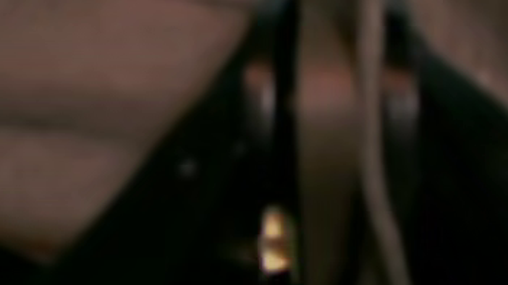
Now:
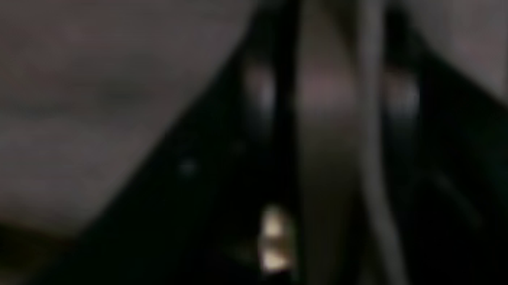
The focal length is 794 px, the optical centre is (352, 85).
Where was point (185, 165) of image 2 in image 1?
on the gripper
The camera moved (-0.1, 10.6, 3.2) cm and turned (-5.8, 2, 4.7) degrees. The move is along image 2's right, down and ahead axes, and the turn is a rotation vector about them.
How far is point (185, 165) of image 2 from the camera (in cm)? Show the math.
Match in image 1: it moves with the camera, so can't triangulate
Depth ≈ 8.2 cm
